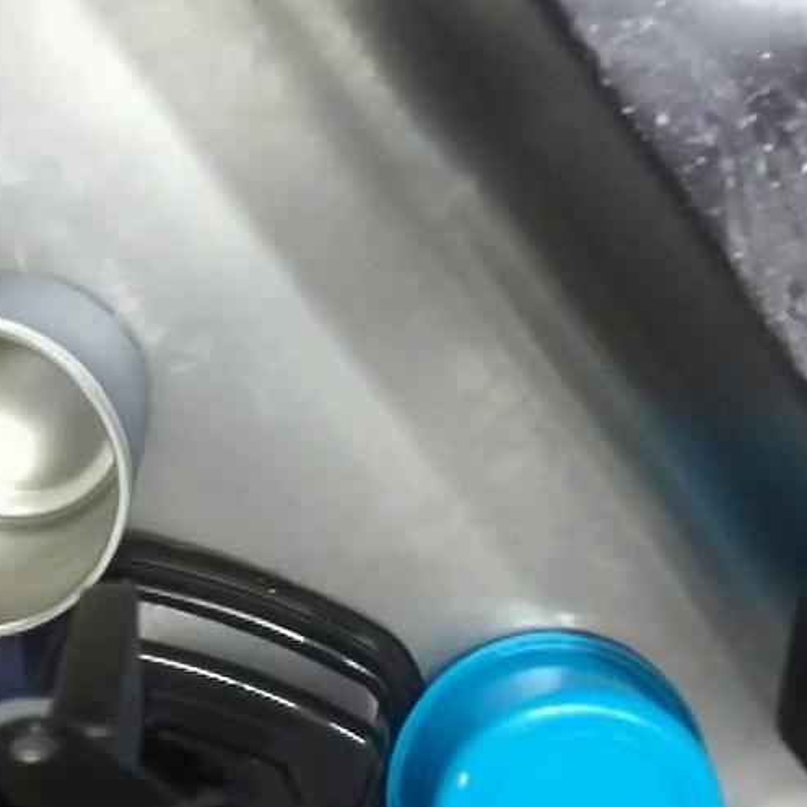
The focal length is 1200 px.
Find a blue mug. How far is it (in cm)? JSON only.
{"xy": [549, 783], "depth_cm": 39.2}
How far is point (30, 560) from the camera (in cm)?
38.5
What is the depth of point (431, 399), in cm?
40.9
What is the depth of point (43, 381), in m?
0.401
